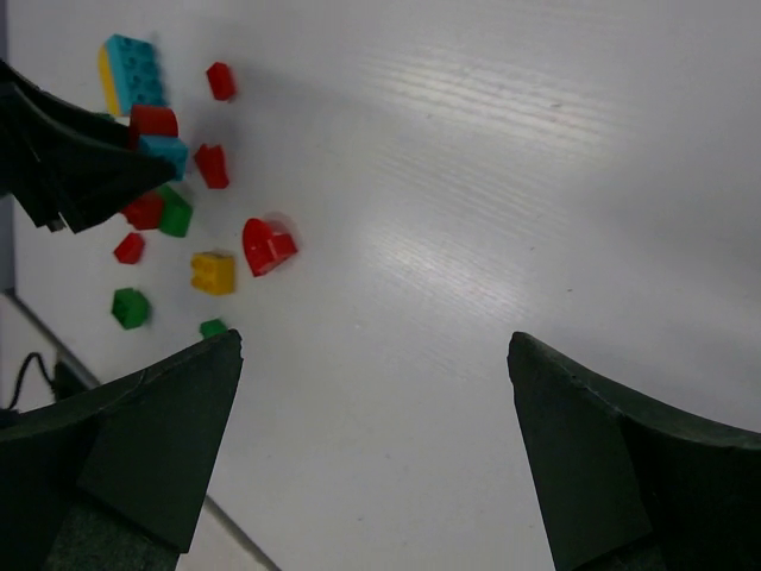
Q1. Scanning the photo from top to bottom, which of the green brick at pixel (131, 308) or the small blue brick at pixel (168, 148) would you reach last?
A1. The green brick.

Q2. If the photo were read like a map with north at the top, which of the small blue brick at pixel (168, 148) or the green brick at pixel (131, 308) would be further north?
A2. The small blue brick.

